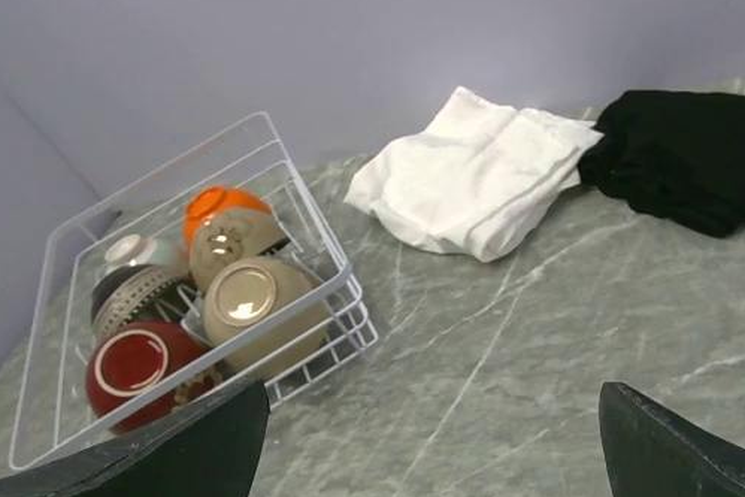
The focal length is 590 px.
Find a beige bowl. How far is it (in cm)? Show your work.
Location: (241, 233)
Edge pixels: (190, 264), (273, 218)
Size in pixels = sqrt((273 - 190)^2 + (264 - 218)^2) = 95 px
Real size ≈ 9.4 cm
Depth = focal length * real size / size in pixels = 590 * 9.4 / 95 = 58.4 cm
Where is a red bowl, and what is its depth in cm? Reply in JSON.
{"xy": [142, 352], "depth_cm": 49.8}
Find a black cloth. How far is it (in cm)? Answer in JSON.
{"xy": [705, 160], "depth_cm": 51.9}
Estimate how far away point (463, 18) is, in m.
0.656
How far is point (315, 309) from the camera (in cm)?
52.6
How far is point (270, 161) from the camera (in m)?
0.867
